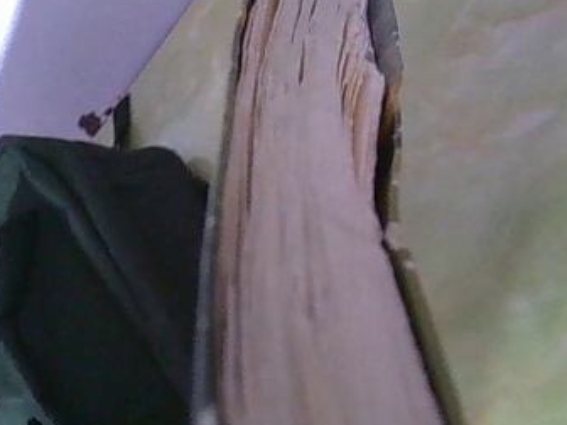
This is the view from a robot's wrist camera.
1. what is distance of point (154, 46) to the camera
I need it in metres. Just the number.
0.530
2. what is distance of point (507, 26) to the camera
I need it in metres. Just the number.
0.268
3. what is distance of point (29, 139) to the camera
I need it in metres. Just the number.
0.373
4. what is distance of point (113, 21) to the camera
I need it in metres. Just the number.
0.507
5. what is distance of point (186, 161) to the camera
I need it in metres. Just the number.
0.443
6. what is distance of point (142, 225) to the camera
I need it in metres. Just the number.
0.333
